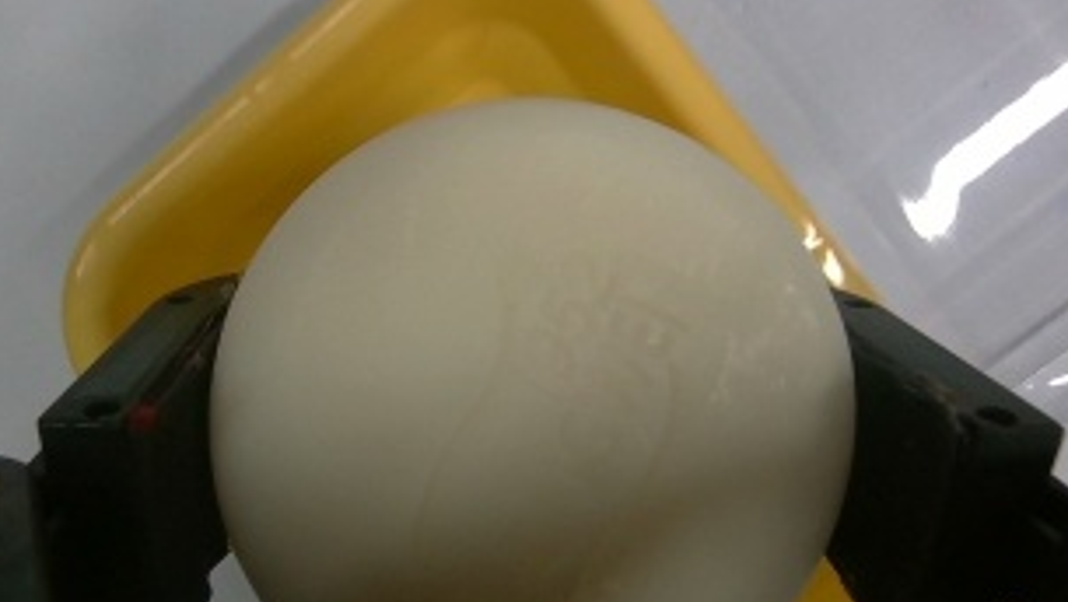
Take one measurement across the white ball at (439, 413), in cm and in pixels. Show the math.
Physical size: about 6.4 cm
Endpoints: (211, 413), (852, 413)
Apparent size = 852 - 211 = 641 px
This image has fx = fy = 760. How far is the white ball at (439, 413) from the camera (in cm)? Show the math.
Depth = focal length * physical size / apparent size = 760 * 6.4 / 641 = 7.6 cm
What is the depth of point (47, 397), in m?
0.146
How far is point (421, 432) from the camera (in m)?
0.070
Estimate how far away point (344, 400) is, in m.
0.072
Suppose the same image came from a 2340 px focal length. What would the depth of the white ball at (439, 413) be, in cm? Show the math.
Depth = focal length * physical size / apparent size = 2340 * 6.4 / 641 = 23.4 cm
